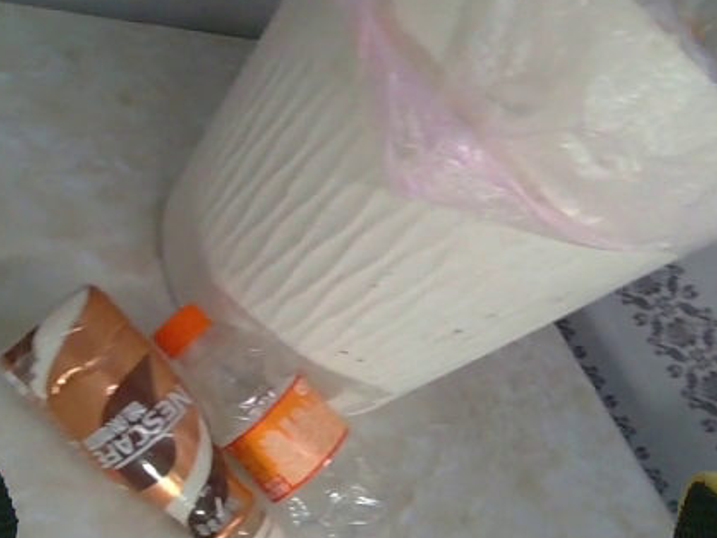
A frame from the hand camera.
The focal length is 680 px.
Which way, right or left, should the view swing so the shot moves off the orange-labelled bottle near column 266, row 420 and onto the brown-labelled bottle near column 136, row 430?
left
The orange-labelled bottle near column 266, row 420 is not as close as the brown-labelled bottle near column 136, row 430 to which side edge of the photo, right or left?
left
